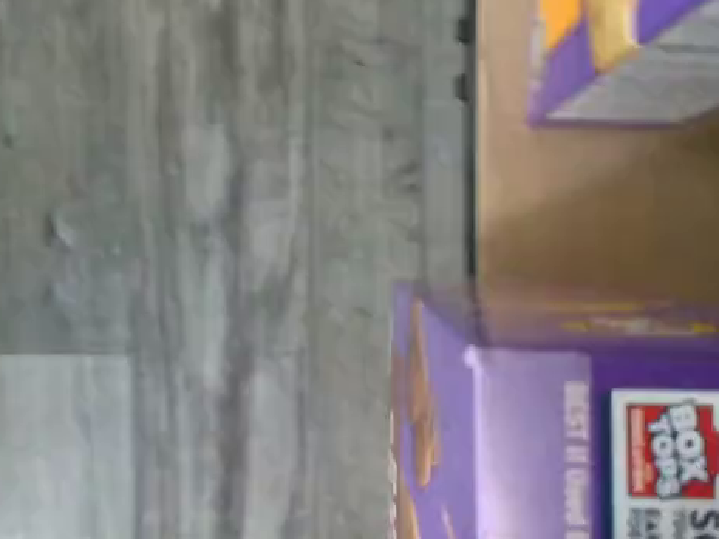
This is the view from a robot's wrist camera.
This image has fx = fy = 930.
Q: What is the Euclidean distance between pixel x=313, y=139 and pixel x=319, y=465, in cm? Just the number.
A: 13.7
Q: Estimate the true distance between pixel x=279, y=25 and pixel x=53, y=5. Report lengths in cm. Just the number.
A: 9.3
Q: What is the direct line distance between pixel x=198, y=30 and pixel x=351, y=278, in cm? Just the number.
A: 12.0
